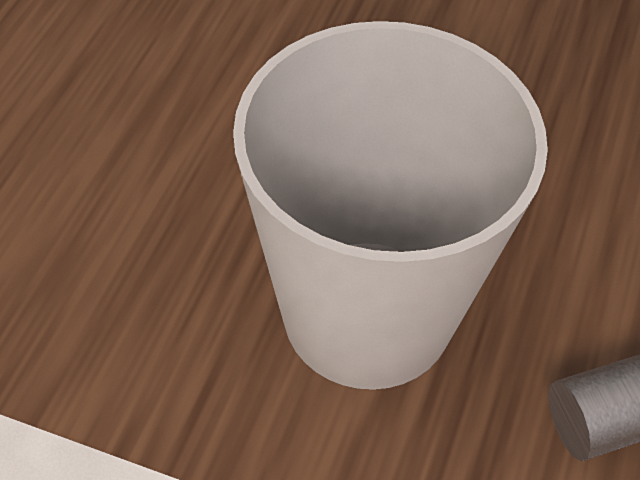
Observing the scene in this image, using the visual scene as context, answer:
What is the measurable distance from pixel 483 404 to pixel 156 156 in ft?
0.531

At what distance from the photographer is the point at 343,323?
29.5 centimetres

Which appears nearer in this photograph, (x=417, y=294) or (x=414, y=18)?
(x=417, y=294)

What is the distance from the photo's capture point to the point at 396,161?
34.0 centimetres

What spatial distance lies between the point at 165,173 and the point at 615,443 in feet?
0.643

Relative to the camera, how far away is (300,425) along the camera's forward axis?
0.335 m

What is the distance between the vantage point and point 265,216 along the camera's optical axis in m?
0.268

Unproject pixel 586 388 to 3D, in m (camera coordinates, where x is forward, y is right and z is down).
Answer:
(0.317, 0.085, 0.047)

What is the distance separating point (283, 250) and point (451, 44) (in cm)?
8.3

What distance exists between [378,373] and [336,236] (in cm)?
6.0

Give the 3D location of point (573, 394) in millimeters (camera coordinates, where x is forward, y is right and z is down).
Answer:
(315, 80, 49)

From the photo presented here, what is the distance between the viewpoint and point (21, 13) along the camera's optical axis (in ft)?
1.457

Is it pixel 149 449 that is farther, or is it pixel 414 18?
pixel 414 18

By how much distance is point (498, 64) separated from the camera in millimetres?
294

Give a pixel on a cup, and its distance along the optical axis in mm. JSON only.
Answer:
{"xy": [384, 181], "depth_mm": 349}

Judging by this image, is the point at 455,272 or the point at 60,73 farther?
the point at 60,73

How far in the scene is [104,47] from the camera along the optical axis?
0.433m

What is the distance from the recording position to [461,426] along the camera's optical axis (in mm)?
336
